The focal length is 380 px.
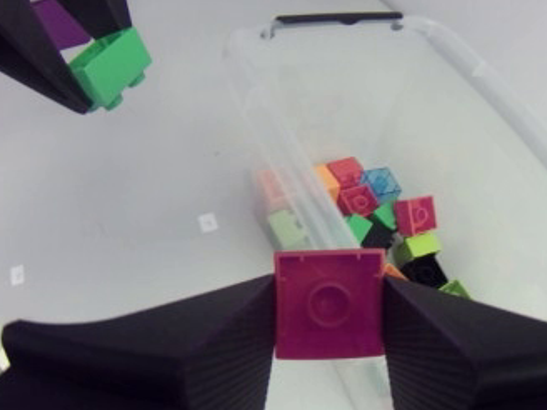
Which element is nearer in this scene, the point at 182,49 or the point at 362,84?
the point at 362,84

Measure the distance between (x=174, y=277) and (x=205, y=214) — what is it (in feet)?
0.228

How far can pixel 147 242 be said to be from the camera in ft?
1.089

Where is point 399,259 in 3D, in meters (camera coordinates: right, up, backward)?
(0.110, -0.049, -0.321)

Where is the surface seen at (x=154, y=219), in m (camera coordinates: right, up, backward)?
(-0.113, -0.014, -0.346)

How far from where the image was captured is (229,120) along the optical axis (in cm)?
42.8

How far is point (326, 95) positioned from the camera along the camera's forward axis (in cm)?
29.4

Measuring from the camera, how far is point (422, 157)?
0.319 metres

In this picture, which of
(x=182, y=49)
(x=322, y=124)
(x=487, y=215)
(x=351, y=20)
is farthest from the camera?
(x=182, y=49)

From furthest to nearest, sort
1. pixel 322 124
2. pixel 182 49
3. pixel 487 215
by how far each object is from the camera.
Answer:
1. pixel 182 49
2. pixel 322 124
3. pixel 487 215

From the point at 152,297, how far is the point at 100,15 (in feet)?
0.741

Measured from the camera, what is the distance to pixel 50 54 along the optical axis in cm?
12.1

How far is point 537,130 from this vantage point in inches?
8.33

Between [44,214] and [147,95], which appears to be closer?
[44,214]

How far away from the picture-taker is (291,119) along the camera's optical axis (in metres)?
0.296

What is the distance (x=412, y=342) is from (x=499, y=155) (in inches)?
9.24

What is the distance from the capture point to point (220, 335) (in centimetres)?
5.5

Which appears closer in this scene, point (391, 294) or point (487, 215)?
point (391, 294)

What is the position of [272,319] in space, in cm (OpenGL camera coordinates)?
(-0.1, -3.0, -9.6)

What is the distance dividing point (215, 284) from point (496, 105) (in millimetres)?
266

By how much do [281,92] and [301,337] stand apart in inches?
8.22

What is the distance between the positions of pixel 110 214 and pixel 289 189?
0.239 m

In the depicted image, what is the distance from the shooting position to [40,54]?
11.7 centimetres
